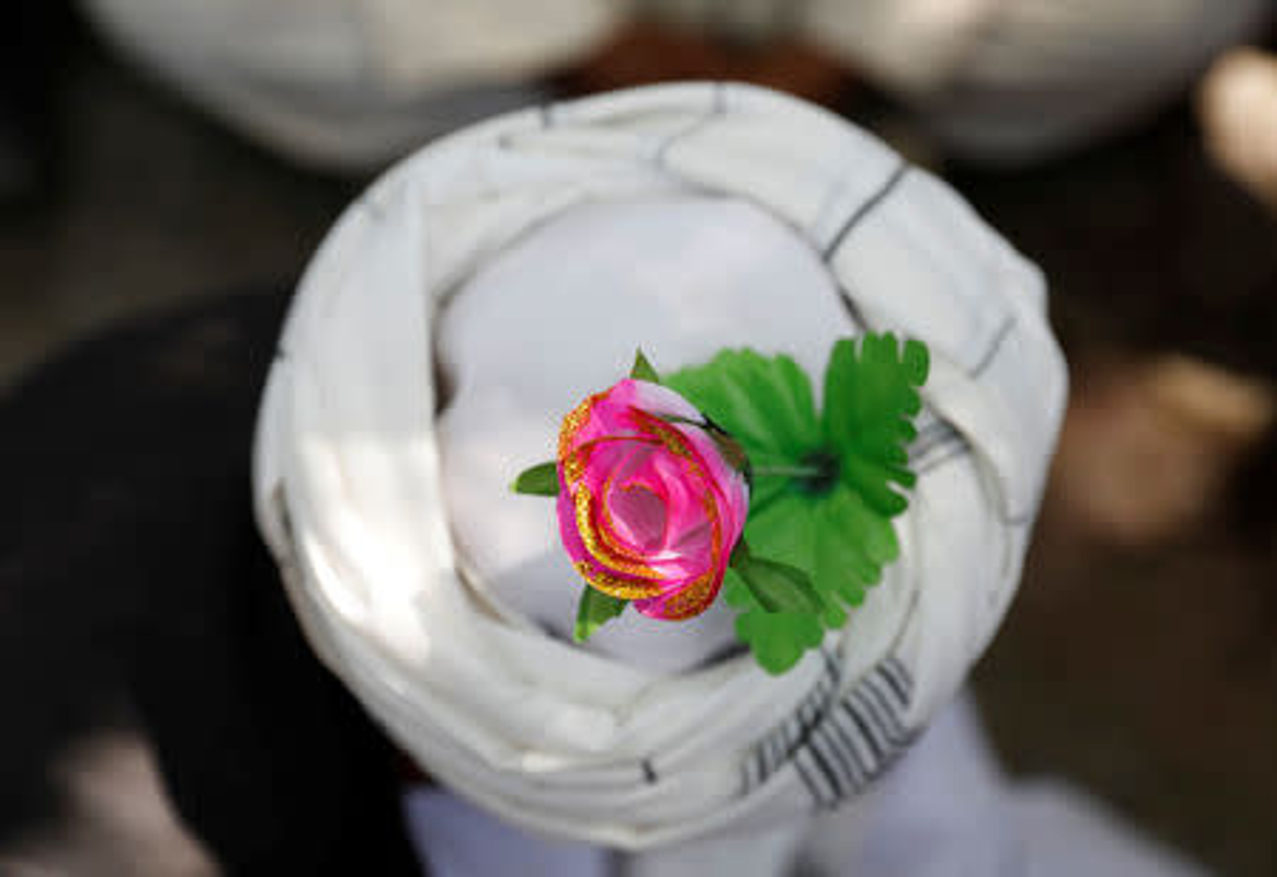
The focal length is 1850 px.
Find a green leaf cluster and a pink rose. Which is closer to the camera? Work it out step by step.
Green leaf cluster: at (815, 478), depth ≈ 58.7 cm
Pink rose: at (648, 498), depth ≈ 48.8 cm
Compare the depths: 48.8 < 58.7
Closer: pink rose
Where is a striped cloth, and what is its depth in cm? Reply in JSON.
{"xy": [557, 324], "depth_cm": 63.2}
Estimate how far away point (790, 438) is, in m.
0.58
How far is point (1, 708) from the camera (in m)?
0.73
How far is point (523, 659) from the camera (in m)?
0.63
